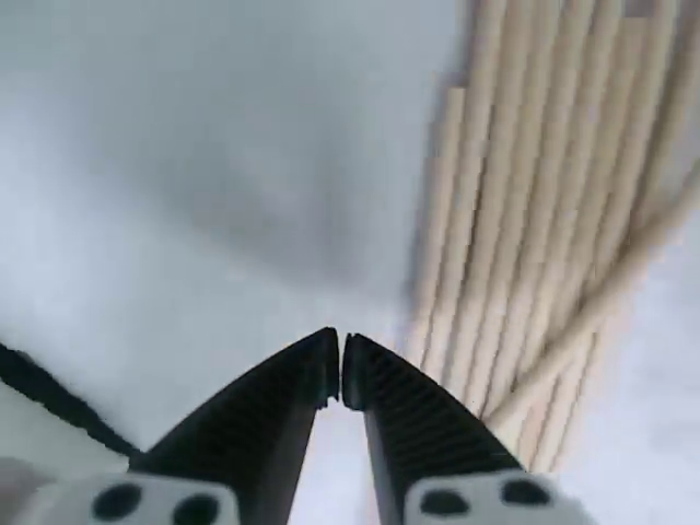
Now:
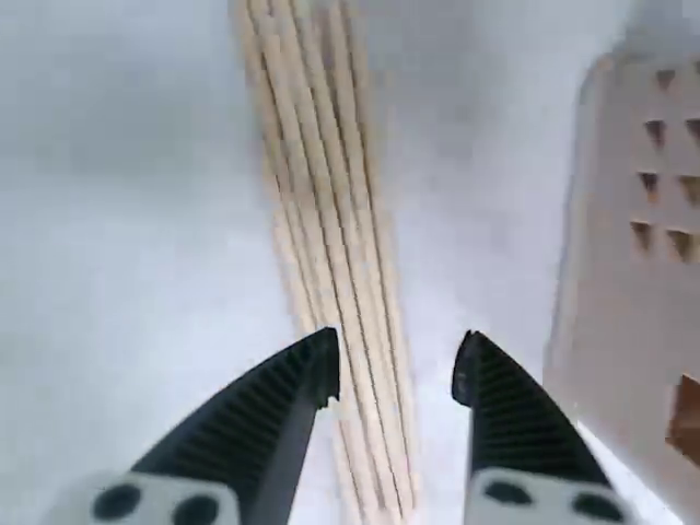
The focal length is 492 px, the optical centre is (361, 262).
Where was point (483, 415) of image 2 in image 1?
on the gripper
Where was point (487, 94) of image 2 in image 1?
out of view
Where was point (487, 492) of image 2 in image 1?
on the gripper
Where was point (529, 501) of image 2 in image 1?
on the gripper
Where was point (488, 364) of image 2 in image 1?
on the gripper
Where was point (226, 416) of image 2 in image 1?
on the gripper
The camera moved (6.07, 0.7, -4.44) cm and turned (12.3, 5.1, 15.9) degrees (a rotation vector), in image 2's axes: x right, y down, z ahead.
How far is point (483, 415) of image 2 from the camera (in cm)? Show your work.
In image 1: it moves with the camera, so can't triangulate
Depth by eye ≈ 9.6 cm
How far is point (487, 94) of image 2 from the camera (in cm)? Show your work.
In image 1: out of view, so can't triangulate
Depth by eye ≈ 15.8 cm
